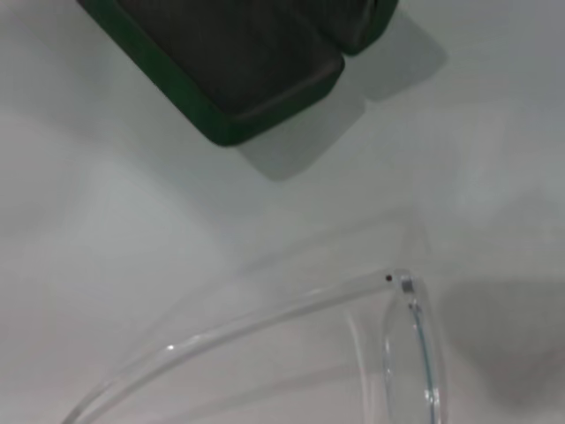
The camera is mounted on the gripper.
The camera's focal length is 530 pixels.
The distance from the camera to the point at (43, 317) is 22cm.
Along the camera's viewing axis, the point at (265, 291) is 23cm out.
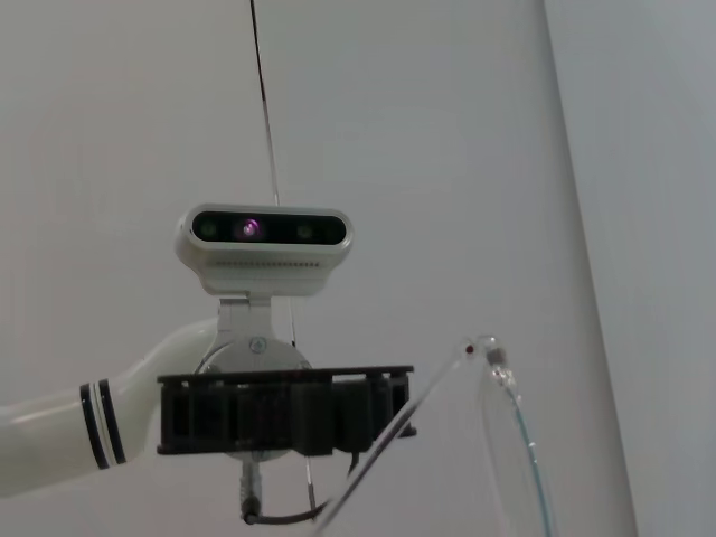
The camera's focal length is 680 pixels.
The distance from the camera to the point at (595, 436) is 84cm.
Along the camera's viewing axis, the point at (658, 480) is 76cm out.
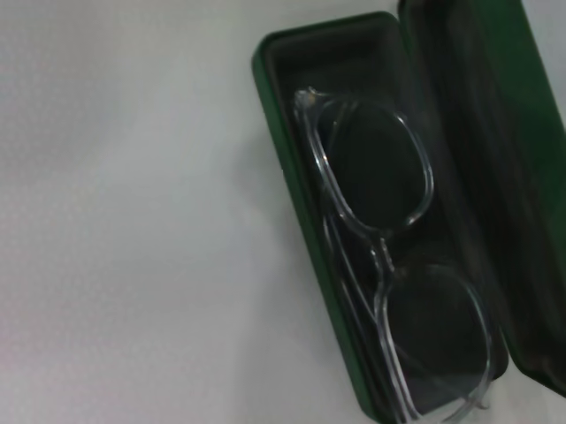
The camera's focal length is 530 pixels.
The distance from the camera to the point at (310, 18) is 23cm.
Along the camera's viewing axis, the point at (192, 124) is 21cm out.
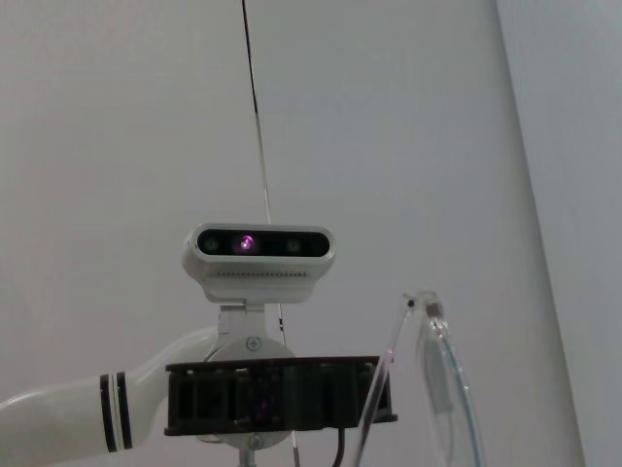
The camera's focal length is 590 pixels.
The distance from the camera to the point at (289, 89) is 80cm.
Along the camera's viewing axis, the point at (429, 53) is 82cm out.
